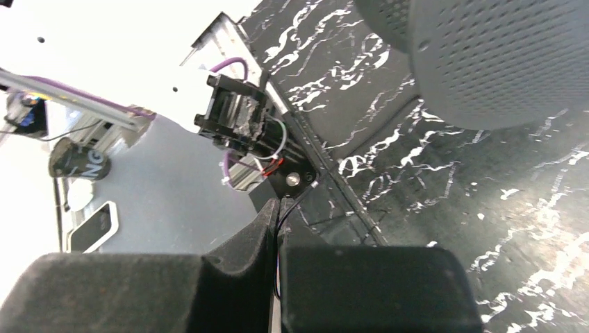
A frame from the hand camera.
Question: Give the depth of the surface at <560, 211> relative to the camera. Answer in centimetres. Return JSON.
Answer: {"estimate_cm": 28.0}

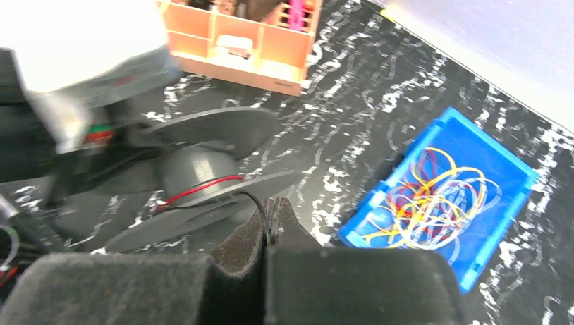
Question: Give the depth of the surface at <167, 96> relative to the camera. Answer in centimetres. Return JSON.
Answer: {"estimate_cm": 53.3}

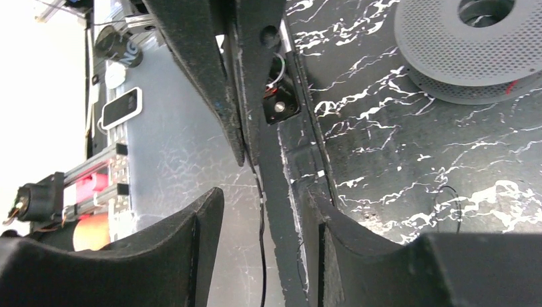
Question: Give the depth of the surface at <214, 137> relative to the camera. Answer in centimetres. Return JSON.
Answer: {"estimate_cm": 60.7}

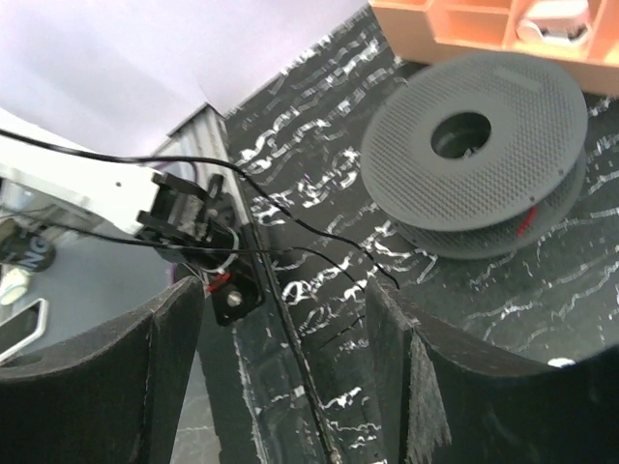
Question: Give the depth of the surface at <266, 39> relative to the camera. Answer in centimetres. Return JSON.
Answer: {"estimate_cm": 68.8}

